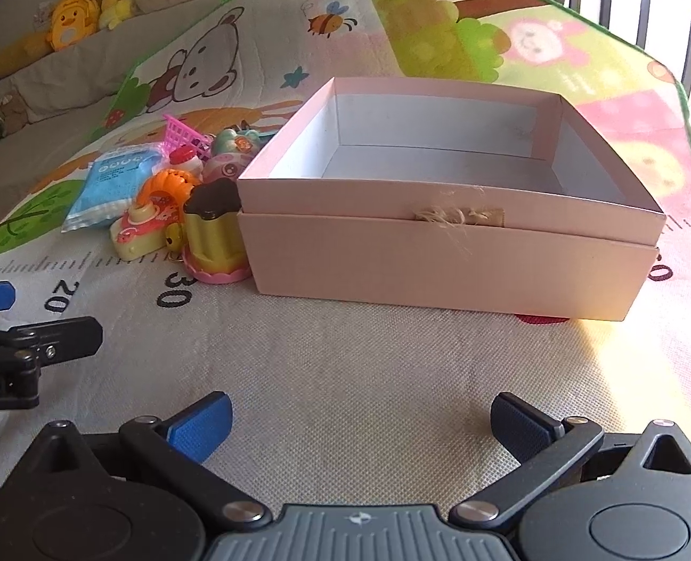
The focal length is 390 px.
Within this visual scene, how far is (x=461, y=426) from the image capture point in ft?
0.476

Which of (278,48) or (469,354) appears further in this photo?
(278,48)

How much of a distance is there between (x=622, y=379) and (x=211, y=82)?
28.63 inches

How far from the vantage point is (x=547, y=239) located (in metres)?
0.154

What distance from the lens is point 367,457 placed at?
13.9 cm

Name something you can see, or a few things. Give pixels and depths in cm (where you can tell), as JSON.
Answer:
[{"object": "pink basket", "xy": [184, 135]}, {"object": "printed play mat", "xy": [381, 356], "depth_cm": 17.5}, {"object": "blue packet", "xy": [112, 181], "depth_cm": 26.3}, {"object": "open pink box", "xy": [450, 255], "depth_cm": 17.0}, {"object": "yellow cake toy", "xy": [213, 245], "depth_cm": 20.7}]

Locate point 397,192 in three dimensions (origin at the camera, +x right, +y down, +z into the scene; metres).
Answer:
(0.021, -0.036, 0.158)

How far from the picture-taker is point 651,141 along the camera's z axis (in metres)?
0.281

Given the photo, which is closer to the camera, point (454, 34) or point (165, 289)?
point (165, 289)

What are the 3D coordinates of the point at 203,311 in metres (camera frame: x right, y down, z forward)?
(-0.077, 0.016, 0.206)

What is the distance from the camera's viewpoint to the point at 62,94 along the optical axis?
117.8cm

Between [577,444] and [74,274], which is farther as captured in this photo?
[74,274]

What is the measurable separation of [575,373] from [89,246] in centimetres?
33.6

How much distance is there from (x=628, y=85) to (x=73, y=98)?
172.9cm

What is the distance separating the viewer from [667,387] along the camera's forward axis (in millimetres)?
138

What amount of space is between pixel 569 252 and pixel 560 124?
185mm

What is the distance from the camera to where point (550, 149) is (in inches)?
11.71

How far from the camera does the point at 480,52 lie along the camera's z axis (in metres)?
0.420
